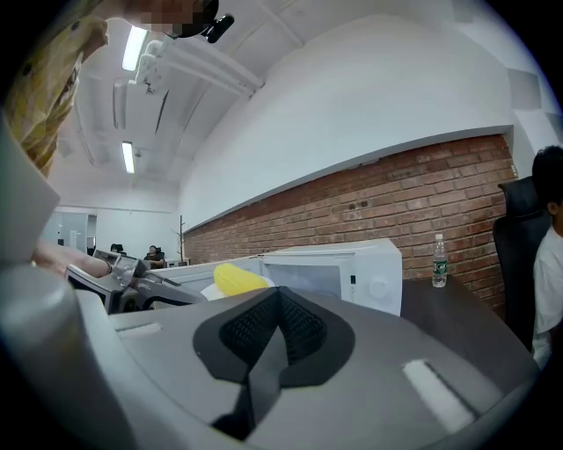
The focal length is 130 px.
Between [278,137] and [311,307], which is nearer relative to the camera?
[311,307]

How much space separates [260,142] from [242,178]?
37.8cm

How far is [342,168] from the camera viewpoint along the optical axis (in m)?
0.71

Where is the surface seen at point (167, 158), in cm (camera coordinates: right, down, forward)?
(-279.9, -155.4, 245.8)

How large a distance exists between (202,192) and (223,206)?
0.86 m

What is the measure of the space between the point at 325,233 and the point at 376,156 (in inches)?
21.18

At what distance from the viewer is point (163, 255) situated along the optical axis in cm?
271.2

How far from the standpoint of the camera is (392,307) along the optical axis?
196 millimetres

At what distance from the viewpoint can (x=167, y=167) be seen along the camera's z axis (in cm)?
274.9

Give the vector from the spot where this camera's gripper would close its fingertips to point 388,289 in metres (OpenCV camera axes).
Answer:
(0.214, 0.079, 0.097)

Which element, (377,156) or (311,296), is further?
(377,156)

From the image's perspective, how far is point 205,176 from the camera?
6.289ft

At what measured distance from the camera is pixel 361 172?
0.69m

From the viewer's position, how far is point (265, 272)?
0.49 meters

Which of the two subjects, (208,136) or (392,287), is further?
(208,136)

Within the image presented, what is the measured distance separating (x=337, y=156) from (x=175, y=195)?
15.048 feet

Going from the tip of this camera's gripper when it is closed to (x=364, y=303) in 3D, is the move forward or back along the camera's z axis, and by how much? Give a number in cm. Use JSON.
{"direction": "forward", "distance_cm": 13.2}

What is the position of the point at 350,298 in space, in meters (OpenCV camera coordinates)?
(0.172, 0.193, 0.288)

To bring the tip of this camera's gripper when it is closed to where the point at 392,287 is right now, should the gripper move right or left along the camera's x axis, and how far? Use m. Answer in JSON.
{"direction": "right", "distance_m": 0.222}

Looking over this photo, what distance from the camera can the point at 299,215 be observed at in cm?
96.0

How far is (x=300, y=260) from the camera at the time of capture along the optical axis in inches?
15.05

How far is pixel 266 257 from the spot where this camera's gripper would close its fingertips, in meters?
0.37

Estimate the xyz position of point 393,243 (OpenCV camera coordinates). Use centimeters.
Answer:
(58.8, 11.0, 58.0)

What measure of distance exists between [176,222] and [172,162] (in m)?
1.78

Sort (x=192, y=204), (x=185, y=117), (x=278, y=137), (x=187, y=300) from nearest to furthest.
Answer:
(x=187, y=300), (x=278, y=137), (x=185, y=117), (x=192, y=204)

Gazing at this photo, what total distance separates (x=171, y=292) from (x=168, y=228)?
4.47 meters

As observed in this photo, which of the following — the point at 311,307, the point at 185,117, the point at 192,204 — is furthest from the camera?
the point at 192,204
